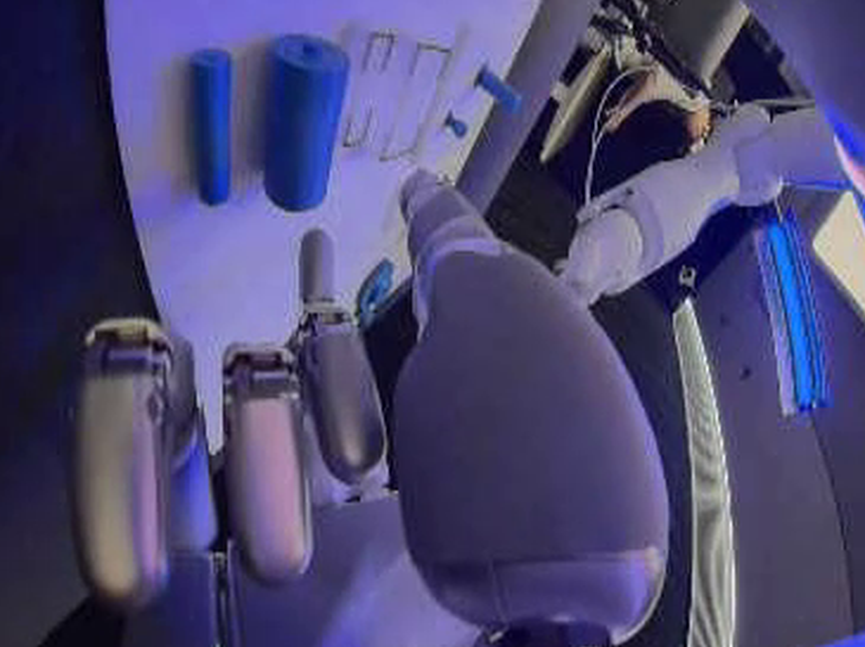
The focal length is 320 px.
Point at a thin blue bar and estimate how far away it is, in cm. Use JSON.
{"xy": [209, 126], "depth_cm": 9.5}
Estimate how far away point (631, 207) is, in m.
0.344
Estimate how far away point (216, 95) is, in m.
0.090
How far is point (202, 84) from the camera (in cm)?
8.5
